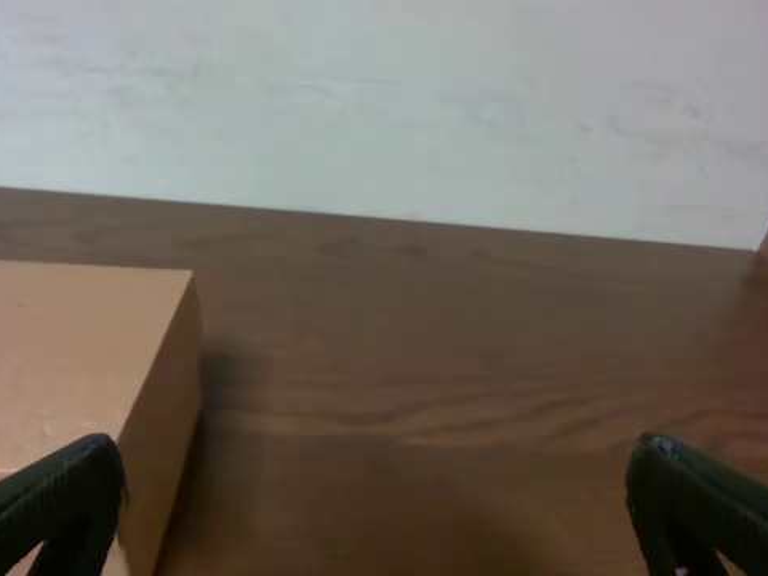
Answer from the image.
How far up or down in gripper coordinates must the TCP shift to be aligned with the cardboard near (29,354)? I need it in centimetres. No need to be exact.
down by 4 cm
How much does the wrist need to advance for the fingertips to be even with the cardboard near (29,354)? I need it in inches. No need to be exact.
roughly 4 in
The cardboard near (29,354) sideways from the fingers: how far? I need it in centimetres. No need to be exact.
left by 14 cm
